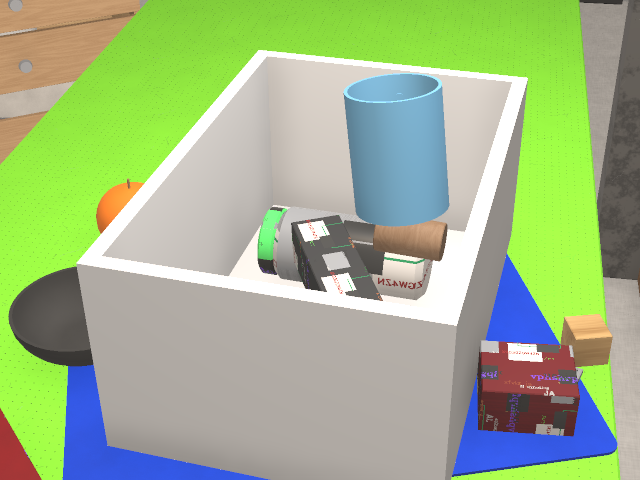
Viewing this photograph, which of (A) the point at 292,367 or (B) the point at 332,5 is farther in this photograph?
(B) the point at 332,5

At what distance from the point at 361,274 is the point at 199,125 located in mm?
191

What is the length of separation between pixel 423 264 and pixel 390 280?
32mm

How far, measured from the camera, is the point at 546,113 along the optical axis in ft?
4.145

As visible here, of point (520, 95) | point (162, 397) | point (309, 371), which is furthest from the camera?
point (520, 95)

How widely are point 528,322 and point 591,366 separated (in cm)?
7.2

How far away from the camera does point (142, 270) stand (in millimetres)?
689

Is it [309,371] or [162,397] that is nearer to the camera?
[309,371]

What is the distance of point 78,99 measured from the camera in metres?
1.314

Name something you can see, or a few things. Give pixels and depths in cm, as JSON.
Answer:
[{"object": "block", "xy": [587, 339], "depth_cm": 84.4}, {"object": "box", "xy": [527, 388], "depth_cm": 77.7}]

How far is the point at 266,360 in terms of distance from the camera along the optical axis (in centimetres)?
69.5

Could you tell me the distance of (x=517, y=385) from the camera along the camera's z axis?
78.0 centimetres

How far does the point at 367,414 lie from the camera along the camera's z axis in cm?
69.6

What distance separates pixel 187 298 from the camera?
0.685m

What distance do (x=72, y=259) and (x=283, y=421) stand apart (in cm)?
37.6

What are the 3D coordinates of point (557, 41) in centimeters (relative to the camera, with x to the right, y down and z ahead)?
(33.6, -28.1, 145.3)

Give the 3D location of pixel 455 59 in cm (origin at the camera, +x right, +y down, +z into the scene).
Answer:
(18.5, -24.7, 140.5)

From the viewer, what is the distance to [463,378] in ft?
2.411
